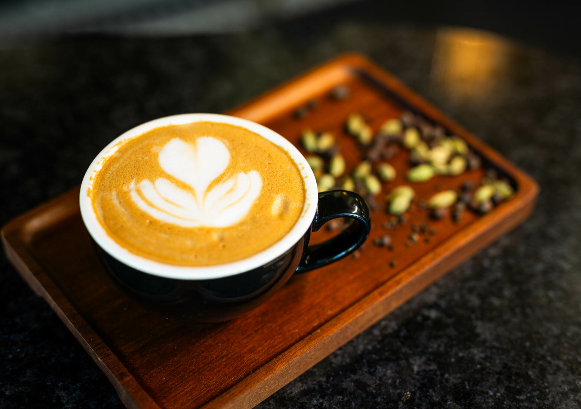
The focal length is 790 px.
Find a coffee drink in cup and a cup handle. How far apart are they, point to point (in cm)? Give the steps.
Coffee drink in cup: at (197, 194), depth ≈ 33.1 cm
Cup handle: at (344, 238), depth ≈ 36.1 cm
Difference in the image plane ≈ 6.7 cm
Depth difference = 36.1 - 33.1 = 3.0 cm
Straight-line distance = √(difference in the image plane² + depth difference²) = √(6.7² + 3.0²) = 7.3 cm
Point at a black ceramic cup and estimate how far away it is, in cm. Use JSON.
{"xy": [233, 276], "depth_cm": 30.6}
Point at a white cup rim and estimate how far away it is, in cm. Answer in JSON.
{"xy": [197, 270], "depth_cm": 30.2}
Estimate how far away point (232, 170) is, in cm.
34.3
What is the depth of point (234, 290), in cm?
31.3
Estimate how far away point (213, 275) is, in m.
0.301
